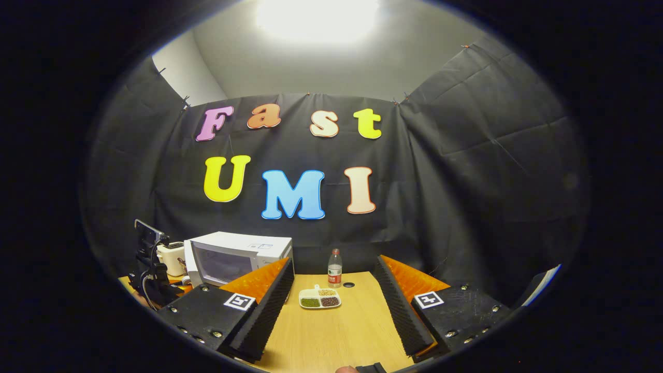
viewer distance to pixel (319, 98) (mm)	1036
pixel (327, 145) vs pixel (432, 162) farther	pixel (327, 145)
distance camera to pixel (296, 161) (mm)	919
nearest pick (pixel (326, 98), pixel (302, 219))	pixel (302, 219)
